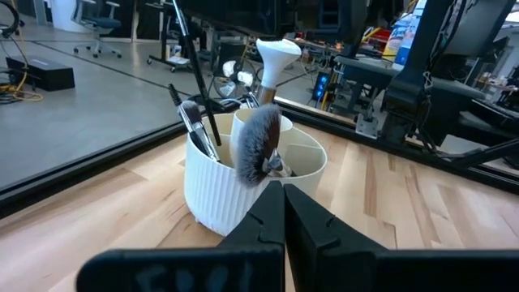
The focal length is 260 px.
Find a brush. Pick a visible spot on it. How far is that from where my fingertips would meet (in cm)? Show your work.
Where the fingertips would meet: at (286, 194), depth ≈ 11.0 cm
Brush: at (260, 163), depth ≈ 19.9 cm
Ahead = object depth - fingertip depth = 19.9 - 11.0 = 8.9 cm
Right of the fingertips ≈ -1.1 cm
Down from the fingertips ≈ -0.8 cm
Distance = sqrt(ahead^2 + right^2 + down^2) = sqrt(8.9^2 + (-1.1)^2 + (-0.8)^2) = 9.0 cm
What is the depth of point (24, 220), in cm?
23.7
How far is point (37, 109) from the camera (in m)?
2.17
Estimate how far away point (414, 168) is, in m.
0.54
